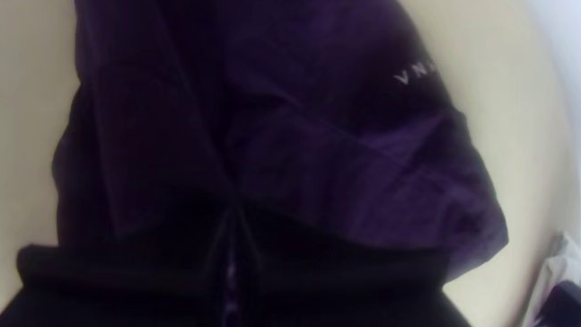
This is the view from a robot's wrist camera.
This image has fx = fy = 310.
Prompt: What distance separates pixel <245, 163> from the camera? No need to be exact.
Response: About 17 centimetres.

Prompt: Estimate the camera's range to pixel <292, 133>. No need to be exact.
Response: About 18 centimetres.

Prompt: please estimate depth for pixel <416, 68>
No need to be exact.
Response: About 20 centimetres.

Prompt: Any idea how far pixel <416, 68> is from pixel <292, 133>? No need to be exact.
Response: About 11 centimetres.

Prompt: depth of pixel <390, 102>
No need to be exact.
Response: About 19 centimetres.

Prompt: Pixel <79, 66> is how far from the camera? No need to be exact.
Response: About 17 centimetres.

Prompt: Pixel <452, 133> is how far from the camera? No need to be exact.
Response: About 19 centimetres.

